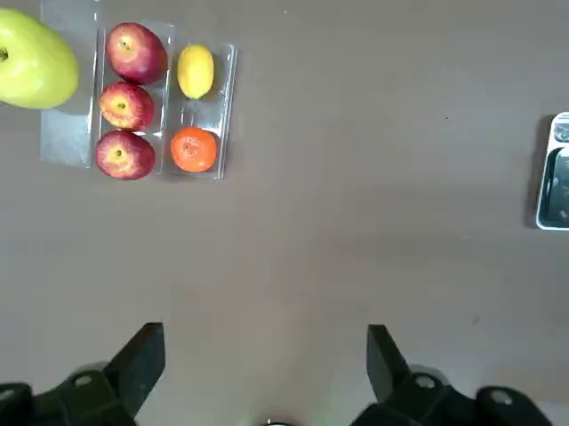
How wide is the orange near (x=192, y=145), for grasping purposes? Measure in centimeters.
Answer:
7.3
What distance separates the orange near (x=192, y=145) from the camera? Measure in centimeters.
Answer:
55.9
